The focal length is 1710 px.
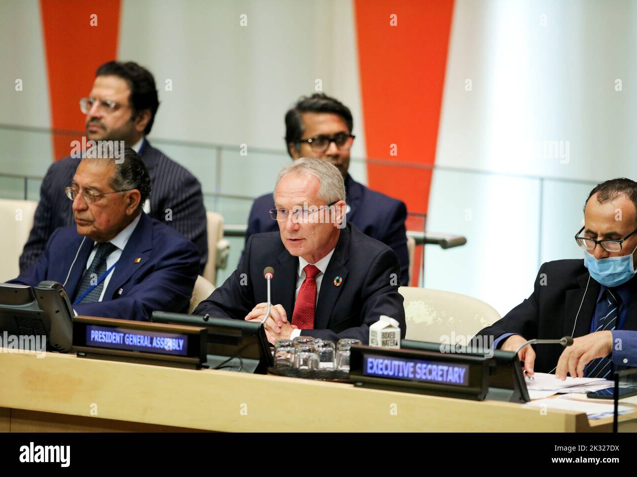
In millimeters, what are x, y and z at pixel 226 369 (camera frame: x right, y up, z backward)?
(-220, -312, -4067)

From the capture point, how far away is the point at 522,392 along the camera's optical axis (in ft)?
11.6

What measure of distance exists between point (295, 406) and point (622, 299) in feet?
4.80

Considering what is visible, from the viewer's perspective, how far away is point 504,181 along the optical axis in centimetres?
963

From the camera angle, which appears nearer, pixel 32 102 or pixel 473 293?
pixel 473 293

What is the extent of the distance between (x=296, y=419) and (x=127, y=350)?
551 mm

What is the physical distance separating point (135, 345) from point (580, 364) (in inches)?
44.9

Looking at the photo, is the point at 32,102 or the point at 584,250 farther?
the point at 32,102

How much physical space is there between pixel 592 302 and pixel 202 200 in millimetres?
2688

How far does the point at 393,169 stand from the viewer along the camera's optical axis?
9.87 metres

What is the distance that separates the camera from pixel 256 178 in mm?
10180

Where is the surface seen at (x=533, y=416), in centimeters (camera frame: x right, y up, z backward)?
(42, -35, -332)

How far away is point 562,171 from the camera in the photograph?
35.3ft

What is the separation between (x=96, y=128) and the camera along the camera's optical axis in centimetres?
758

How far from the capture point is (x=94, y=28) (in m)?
12.1

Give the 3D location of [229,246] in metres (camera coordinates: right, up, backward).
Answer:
(-0.44, -0.04, -8.49)

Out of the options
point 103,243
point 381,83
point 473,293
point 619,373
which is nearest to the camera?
point 619,373

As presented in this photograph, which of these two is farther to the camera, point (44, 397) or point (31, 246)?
point (31, 246)

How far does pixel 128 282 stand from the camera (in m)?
5.67

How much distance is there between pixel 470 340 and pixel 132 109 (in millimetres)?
2968

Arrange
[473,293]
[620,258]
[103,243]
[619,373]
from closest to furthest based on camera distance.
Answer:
1. [619,373]
2. [620,258]
3. [103,243]
4. [473,293]

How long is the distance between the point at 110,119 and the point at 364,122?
4.89 metres

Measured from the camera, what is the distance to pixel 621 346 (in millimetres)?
4406
